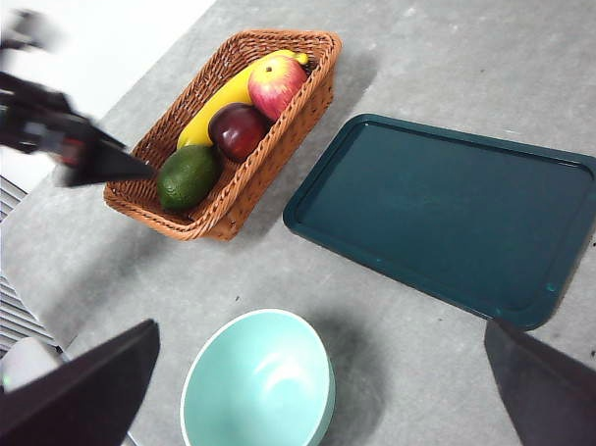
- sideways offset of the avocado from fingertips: left 5.9 inches
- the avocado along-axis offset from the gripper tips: 14.9 inches
